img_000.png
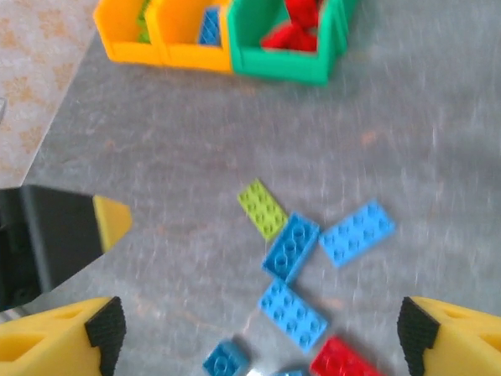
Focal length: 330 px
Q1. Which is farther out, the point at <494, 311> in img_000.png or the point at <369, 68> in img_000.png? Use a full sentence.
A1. Given the point at <494, 311> in img_000.png and the point at <369, 68> in img_000.png, the farther one from the lens is the point at <369, 68> in img_000.png.

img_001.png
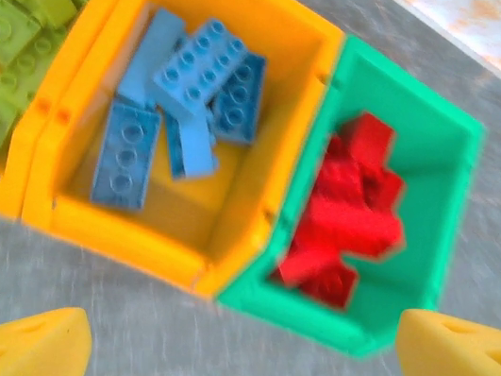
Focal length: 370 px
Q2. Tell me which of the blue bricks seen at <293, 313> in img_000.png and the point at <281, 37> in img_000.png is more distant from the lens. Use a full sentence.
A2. Of the blue bricks seen at <293, 313> in img_000.png and the point at <281, 37> in img_000.png, the one with the larger depth is the point at <281, 37> in img_000.png.

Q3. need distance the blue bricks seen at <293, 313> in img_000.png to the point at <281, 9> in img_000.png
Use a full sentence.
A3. As the crow flies, the blue bricks seen at <293, 313> in img_000.png to the point at <281, 9> in img_000.png is 37.2 centimeters.

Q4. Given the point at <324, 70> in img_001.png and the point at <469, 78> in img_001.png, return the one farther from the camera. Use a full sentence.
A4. Seen from the camera, of the point at <324, 70> in img_001.png and the point at <469, 78> in img_001.png the further one is the point at <469, 78> in img_001.png.

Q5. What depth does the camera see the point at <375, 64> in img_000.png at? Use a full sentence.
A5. The estimated depth of the point at <375, 64> in img_000.png from the camera is 35.4 centimeters.

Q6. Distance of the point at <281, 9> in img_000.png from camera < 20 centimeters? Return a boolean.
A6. false

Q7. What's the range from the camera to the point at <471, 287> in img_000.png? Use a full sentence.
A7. From the lens, the point at <471, 287> in img_000.png is about 26.3 centimeters away.

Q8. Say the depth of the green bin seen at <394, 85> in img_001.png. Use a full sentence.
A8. In camera coordinates, the green bin seen at <394, 85> in img_001.png has a depth of 24.3 centimeters.

